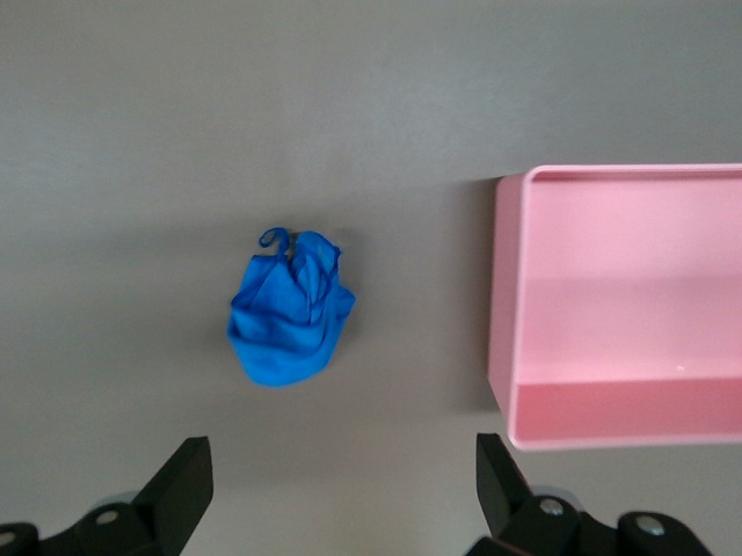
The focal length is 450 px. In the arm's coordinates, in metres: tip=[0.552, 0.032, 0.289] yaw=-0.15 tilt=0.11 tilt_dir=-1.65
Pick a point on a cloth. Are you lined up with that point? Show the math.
Cloth: at (292, 306)
Going straight down, the gripper lands at: (357, 277)
Offset right in the image: about -0.056 m
Offset up in the image: about -0.013 m
Image right, in the arm's axes = (cos(yaw), sin(yaw)) = (cos(-0.15), sin(-0.15)) = (0.989, -0.149)
Image up, in the arm's axes = (-sin(yaw), cos(yaw)) = (0.149, 0.989)
Move = offset right * image right + offset up * image up = -0.056 * (0.989, -0.149) + (-0.013) * (0.149, 0.989) = (-0.057, -0.005) m
Target = tip + move = (0.552, 0.032) + (-0.057, -0.005) = (0.495, 0.027) m
Length of the move = sqrt((-0.057)^2 + (-0.005)^2) = 0.057 m
Lined up (within 0.02 m)? 0.057 >= 0.02, so no
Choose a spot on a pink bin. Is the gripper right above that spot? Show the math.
Pink bin: at (617, 330)
Going straight down, the gripper lands at: (357, 277)
Offset right in the image: about 0.268 m
Offset up in the image: about -0.062 m
Image right, in the arm's axes = (cos(yaw), sin(yaw)) = (cos(-0.15), sin(-0.15)) = (0.989, -0.149)
Image up, in the arm's axes = (-sin(yaw), cos(yaw)) = (0.149, 0.989)
Move = offset right * image right + offset up * image up = 0.268 * (0.989, -0.149) + (-0.062) * (0.149, 0.989) = (0.256, -0.101) m
Target = tip + move = (0.552, 0.032) + (0.256, -0.101) = (0.808, -0.069) m
Length of the move = sqrt(0.256^2 + (-0.101)^2) = 0.275 m
Lined up (within 0.02 m)? 0.275 >= 0.02, so no
